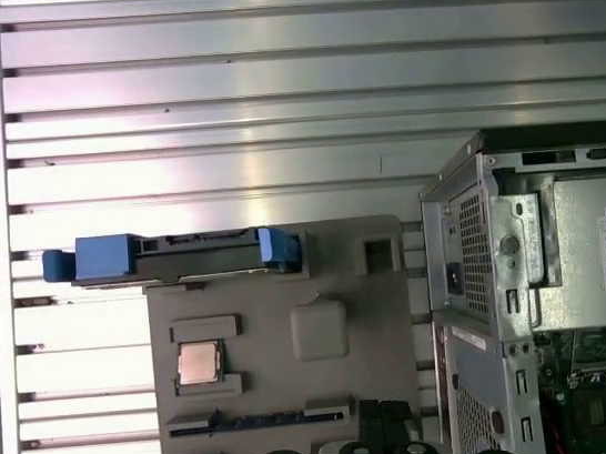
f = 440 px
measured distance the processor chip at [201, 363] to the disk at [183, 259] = 164 millimetres
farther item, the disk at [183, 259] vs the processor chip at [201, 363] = the processor chip
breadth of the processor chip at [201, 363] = 34 millimetres
